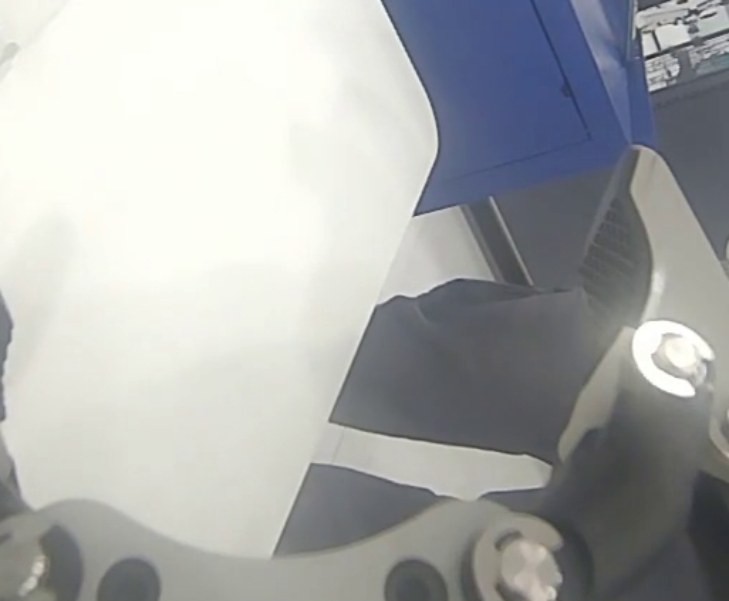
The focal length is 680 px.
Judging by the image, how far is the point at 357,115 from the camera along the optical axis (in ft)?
1.575

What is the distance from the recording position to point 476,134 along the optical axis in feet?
2.236

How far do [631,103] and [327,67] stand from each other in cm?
42.5

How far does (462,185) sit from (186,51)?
43.5 centimetres

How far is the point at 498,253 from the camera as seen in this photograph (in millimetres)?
2670

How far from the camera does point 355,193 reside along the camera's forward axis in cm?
45.3

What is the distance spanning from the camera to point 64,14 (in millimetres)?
262

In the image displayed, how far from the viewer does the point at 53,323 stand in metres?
0.241

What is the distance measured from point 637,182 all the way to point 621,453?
50 mm

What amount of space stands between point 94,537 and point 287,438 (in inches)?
11.16

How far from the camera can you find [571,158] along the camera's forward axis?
67.4 cm

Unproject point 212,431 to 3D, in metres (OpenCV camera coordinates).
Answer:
(-0.065, 0.054, 0.303)

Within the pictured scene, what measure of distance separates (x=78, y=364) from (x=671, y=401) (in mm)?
213

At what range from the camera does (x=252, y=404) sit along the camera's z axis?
32.9cm

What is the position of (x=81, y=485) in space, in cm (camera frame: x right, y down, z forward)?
(-9.7, 6.3, 24.3)

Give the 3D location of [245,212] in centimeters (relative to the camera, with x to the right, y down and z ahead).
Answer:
(-6.1, -4.4, 34.7)

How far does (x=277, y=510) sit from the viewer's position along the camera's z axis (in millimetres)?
331

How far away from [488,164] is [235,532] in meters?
0.490
